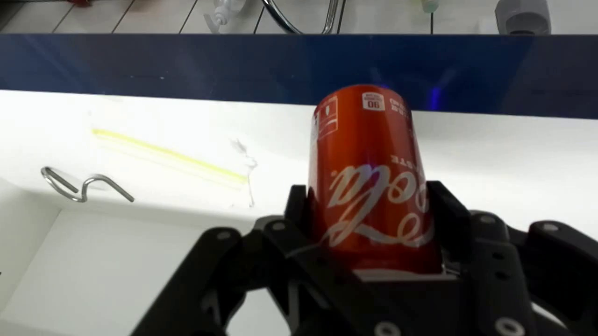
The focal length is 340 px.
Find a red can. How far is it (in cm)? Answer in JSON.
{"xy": [366, 195], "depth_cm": 13.4}
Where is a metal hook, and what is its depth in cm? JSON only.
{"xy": [48, 174], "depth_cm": 44.3}
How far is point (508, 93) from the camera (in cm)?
21.4
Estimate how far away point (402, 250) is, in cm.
12.3
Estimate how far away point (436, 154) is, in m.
0.26
